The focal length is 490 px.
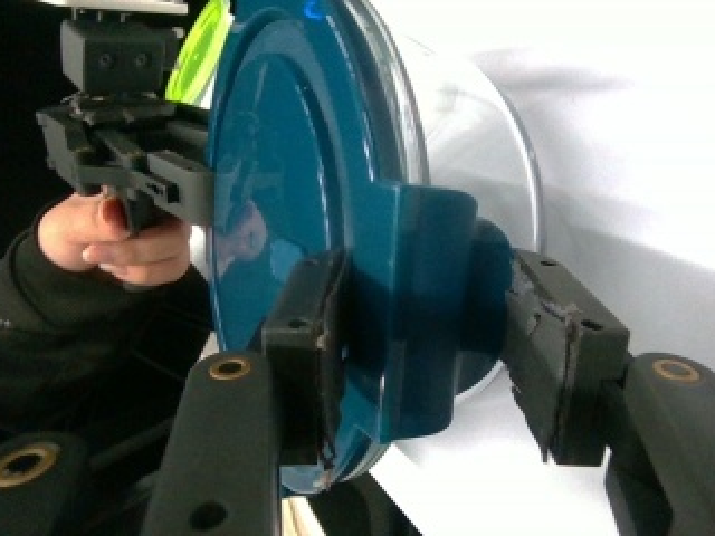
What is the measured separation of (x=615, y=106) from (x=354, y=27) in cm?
10.6

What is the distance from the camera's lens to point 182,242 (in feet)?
0.962

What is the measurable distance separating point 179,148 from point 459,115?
0.485 feet

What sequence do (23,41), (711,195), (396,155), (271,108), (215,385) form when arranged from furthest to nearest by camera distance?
(23,41)
(271,108)
(711,195)
(396,155)
(215,385)

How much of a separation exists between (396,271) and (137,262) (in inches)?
9.33

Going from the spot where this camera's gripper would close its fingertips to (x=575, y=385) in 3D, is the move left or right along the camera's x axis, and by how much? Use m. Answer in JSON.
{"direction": "right", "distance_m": 0.020}

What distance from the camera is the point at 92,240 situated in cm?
27.9

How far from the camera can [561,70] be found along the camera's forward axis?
7.12 inches

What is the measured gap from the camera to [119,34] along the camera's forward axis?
0.806 feet

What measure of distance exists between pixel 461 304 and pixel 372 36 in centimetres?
5.8

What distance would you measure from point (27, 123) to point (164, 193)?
106.2 centimetres

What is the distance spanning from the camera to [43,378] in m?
0.370

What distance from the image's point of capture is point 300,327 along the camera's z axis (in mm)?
72

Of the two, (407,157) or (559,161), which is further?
(559,161)

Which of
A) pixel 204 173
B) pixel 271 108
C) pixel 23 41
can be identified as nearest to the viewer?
pixel 271 108

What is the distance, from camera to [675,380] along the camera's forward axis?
2.52 inches

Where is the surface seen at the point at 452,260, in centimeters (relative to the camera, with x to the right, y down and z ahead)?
(1.8, -0.1, 9.1)

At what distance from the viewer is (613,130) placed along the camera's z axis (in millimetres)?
157

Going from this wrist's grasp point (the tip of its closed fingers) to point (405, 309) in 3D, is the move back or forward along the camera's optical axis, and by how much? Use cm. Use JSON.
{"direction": "back", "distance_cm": 2.2}

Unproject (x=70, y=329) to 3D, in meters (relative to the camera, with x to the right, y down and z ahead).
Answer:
(-0.200, 0.043, 0.345)

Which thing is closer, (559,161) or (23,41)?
(559,161)

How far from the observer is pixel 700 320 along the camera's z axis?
0.122 m

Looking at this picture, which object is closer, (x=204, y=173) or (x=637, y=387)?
(x=637, y=387)

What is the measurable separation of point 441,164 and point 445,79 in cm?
4.6

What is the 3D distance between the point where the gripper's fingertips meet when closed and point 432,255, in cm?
2.4

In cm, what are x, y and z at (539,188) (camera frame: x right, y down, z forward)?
(6.3, -2.8, 16.6)

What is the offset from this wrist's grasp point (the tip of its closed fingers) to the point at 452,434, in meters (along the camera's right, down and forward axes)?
(0.021, 0.053, 0.061)
